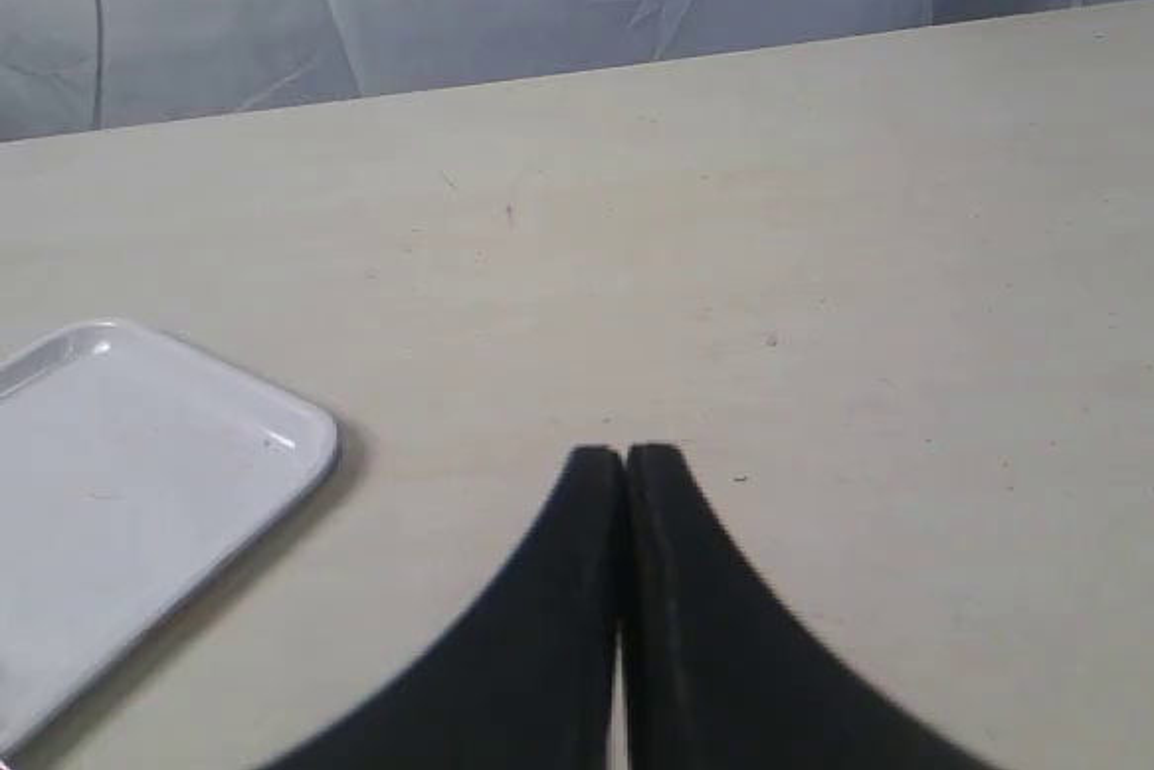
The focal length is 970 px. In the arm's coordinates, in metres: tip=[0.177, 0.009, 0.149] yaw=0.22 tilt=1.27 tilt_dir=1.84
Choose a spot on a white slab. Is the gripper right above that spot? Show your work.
White slab: pixel (151, 456)
Going straight down, the gripper lands: below the picture
Offset right in the picture ~ -0.221 m
Offset up in the picture ~ 0.191 m
Picture right, in the arm's axes = (cos(yaw), sin(yaw)) = (cos(0.22), sin(0.22)) = (0.976, 0.218)
Picture up, in the arm's axes = (-sin(yaw), cos(yaw)) = (-0.218, 0.976)
Move = offset right * picture right + offset up * picture up = -0.221 * (0.976, 0.218) + 0.191 * (-0.218, 0.976) = (-0.257, 0.138) m
Target = tip + move = (0.177, 0.009) + (-0.257, 0.138) = (-0.080, 0.147) m
Distance to move = sqrt((-0.257)**2 + 0.138**2) = 0.292 m
Lined up (within 0.02 m)? 0.292 >= 0.02, so no
